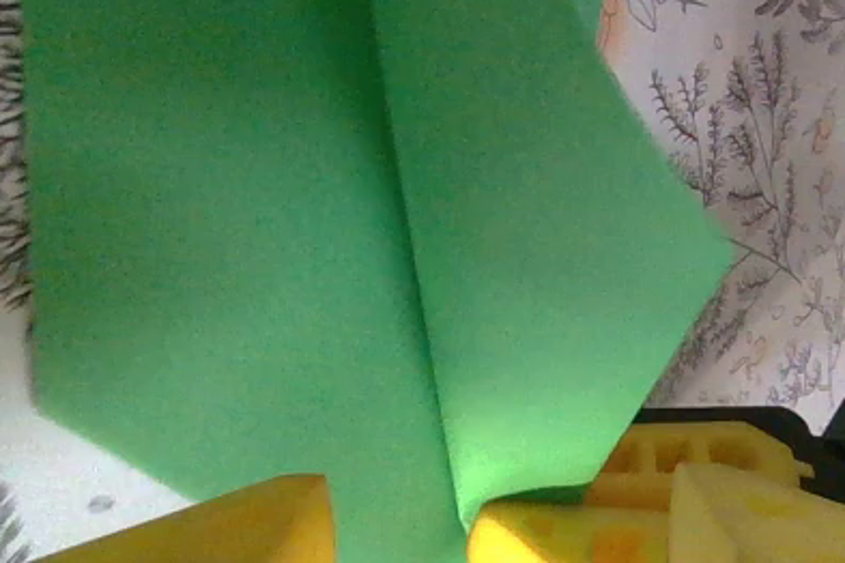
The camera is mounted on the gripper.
From the fingertips, how would one move along the gripper's axes to arrive at the bright-green paper located at column 366, row 235?
=> 2.1 cm to the left, 1.1 cm up, 4.6 cm forward.
